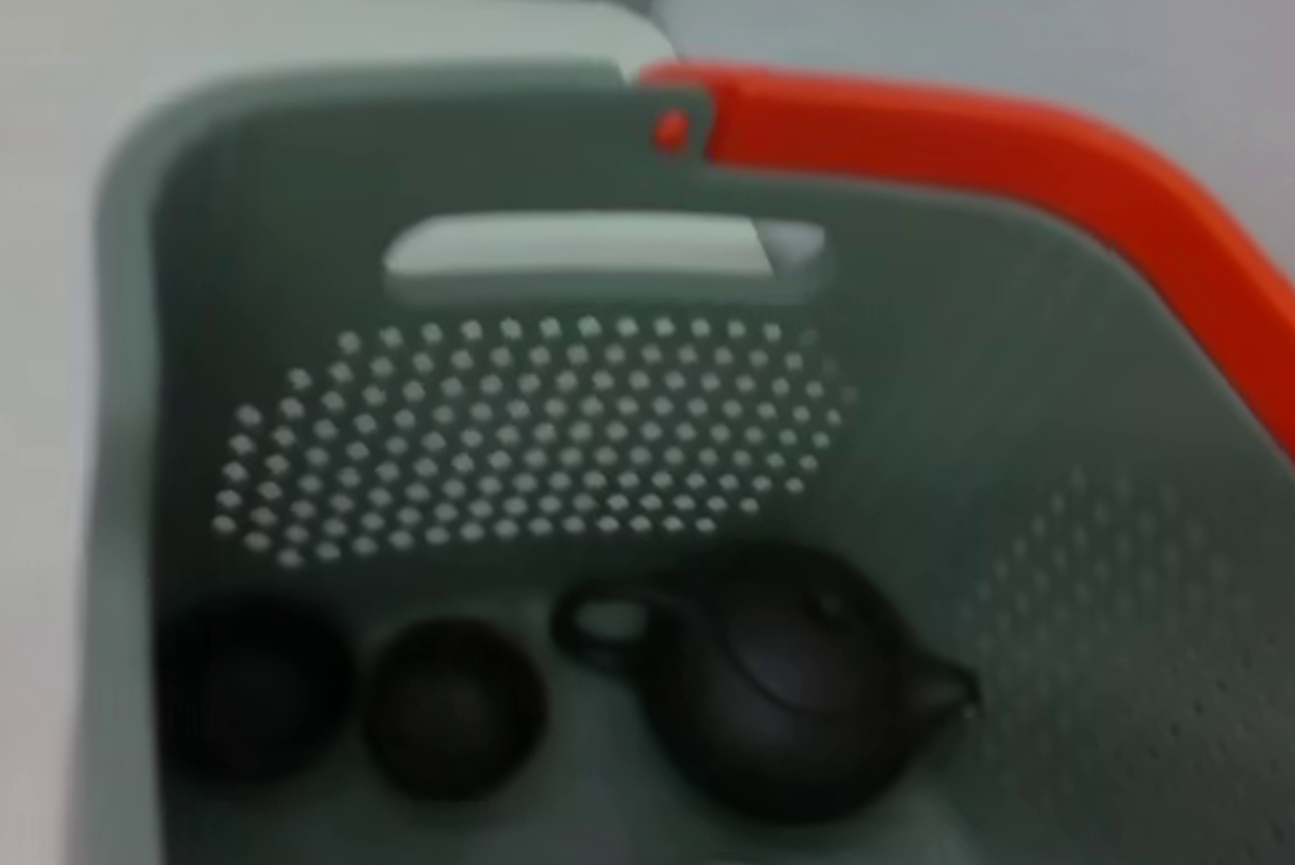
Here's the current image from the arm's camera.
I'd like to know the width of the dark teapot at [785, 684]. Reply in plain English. Measured across, the dark teapot at [785, 684] comes to 7.6 centimeters.
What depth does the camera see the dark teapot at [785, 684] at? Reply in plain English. The estimated depth of the dark teapot at [785, 684] from the camera is 41.8 centimeters.
